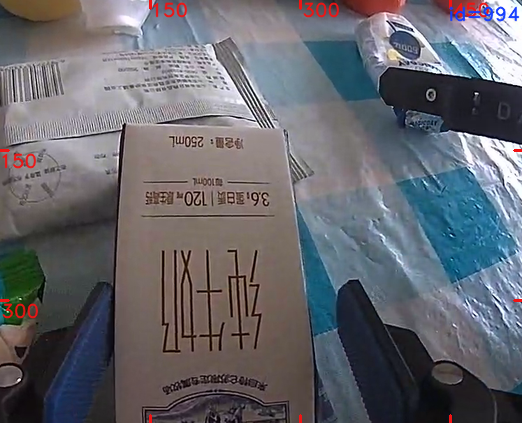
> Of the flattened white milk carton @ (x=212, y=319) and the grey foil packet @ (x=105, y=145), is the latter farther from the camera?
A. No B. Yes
B
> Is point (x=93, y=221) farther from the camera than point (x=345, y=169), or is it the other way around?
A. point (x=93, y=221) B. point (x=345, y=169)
B
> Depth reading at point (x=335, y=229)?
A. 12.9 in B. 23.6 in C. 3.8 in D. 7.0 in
D
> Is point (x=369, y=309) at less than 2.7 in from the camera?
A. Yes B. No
B
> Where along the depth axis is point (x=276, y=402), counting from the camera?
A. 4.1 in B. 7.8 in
A
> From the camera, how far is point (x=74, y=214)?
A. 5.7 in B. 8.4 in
A
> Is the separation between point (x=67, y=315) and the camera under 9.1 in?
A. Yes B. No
A
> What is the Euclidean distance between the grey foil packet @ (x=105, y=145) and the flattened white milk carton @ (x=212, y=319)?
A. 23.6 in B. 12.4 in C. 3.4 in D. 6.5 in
C
